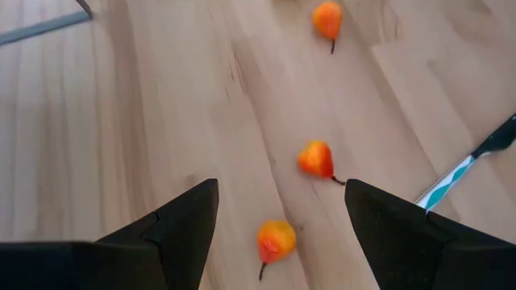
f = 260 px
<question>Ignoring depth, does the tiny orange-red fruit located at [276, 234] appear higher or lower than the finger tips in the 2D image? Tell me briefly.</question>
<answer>The tiny orange-red fruit located at [276, 234] is lower in the 2D image.</answer>
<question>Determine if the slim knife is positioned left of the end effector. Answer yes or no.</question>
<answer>no</answer>
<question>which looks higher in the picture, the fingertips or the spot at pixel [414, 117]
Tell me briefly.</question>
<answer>In the picture, the spot at pixel [414, 117] appears higher than the fingertips.</answer>
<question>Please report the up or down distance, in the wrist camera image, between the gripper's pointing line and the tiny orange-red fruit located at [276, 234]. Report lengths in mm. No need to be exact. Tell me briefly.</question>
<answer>Around 76 mm down, I think.</answer>
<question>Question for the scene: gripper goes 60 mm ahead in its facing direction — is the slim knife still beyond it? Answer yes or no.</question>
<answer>yes</answer>
